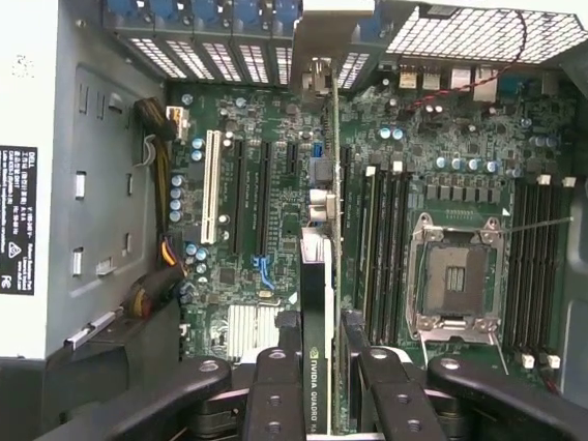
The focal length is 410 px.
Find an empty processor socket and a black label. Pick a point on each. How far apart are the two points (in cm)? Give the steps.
Empty processor socket: at (458, 275), depth ≈ 32.6 cm
Black label: at (5, 218), depth ≈ 17.3 cm
Gap across the image ≈ 25.7 cm
Depth gap = 32.6 - 17.3 = 15.3 cm
Distance = sqrt(gap across the image^2 + depth gap^2) = sqrt(25.7^2 + 15.3^2) = 29.9 cm
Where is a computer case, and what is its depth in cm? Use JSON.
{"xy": [101, 150], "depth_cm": 22.1}
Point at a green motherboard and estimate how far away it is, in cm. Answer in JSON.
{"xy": [462, 162], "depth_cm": 32.3}
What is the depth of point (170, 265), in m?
0.281
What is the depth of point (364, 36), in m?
0.210
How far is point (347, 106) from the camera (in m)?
0.321
